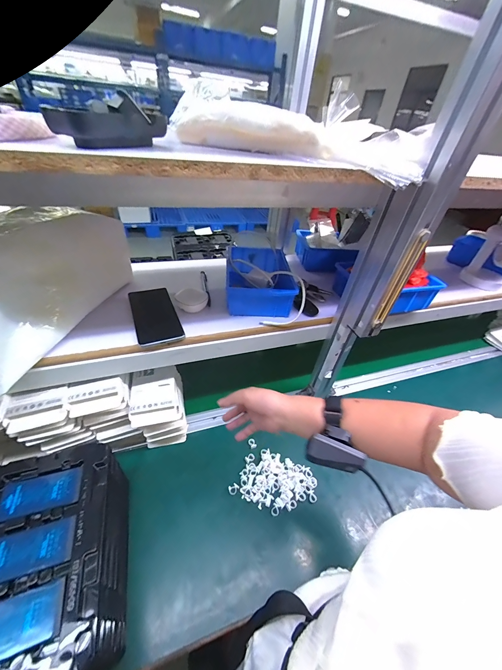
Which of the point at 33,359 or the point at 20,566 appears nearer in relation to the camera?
the point at 20,566

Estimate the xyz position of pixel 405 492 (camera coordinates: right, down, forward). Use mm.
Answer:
(302, 308, 515)

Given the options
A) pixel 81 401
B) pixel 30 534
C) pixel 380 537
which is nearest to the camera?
pixel 380 537

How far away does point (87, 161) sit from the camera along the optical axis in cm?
22.8

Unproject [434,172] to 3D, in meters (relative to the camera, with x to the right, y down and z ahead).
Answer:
(0.220, -0.195, 0.315)

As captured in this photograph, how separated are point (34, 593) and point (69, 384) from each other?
0.864 feet

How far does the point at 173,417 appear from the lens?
479 mm

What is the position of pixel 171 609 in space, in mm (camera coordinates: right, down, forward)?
(-112, 387, 371)

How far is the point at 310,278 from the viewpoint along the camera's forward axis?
2.309ft

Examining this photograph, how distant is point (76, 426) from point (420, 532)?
48.0 centimetres

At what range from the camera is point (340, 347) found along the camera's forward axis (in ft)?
1.78

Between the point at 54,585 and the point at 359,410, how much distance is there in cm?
39.2

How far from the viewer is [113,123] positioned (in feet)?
0.77

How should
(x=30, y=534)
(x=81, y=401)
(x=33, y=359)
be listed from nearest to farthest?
(x=30, y=534) → (x=33, y=359) → (x=81, y=401)

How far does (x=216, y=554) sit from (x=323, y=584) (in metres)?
0.18

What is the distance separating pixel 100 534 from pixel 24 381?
274 mm

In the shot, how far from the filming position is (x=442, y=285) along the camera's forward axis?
552mm

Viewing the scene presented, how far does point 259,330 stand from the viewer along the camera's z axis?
500mm

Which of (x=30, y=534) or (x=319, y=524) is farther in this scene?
(x=319, y=524)

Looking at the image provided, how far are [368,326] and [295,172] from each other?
0.28 meters

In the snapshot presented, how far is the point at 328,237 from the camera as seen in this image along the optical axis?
0.74 metres

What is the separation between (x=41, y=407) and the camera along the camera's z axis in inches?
16.07

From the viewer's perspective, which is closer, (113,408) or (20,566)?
(20,566)
